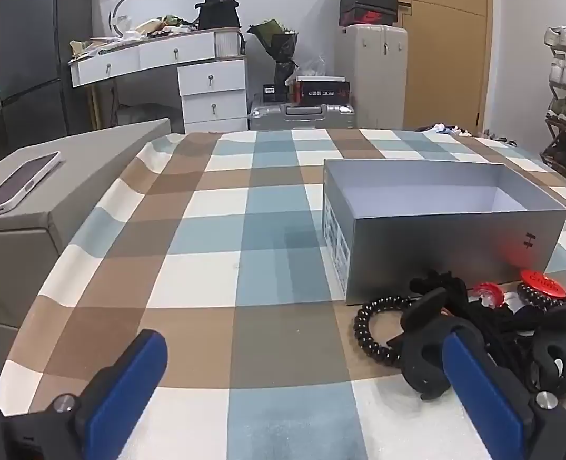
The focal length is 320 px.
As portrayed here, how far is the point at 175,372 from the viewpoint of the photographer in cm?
16.3

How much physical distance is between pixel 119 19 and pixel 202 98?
0.734 metres

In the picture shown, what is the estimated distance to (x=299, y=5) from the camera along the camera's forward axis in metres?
1.666

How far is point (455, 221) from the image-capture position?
0.576 feet

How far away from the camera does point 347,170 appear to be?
257 millimetres

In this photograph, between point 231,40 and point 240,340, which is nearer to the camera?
point 240,340

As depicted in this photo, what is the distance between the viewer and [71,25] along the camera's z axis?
1.324 metres

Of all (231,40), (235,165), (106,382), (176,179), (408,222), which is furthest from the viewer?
(231,40)

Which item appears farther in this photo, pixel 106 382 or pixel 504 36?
pixel 504 36

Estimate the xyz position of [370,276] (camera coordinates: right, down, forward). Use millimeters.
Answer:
(53, 28, 192)

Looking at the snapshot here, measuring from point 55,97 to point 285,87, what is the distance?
128.9cm

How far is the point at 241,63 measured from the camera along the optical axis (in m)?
1.447

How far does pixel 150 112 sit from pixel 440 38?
1.978 metres

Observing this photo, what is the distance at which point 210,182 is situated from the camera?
1.284 feet

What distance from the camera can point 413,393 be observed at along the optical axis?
14.4 cm

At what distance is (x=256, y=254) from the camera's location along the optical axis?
0.259m

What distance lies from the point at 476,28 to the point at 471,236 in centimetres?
247.1

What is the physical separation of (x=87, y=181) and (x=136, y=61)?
1429mm

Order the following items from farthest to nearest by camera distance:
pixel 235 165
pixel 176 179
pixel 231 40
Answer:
pixel 231 40 > pixel 235 165 > pixel 176 179

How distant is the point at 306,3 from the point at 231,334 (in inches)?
82.30

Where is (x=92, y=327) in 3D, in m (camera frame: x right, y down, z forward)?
(-0.133, 0.065, 0.189)

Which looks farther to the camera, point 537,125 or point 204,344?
point 537,125

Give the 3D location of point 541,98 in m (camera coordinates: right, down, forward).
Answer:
(1.629, -0.871, 1.455)
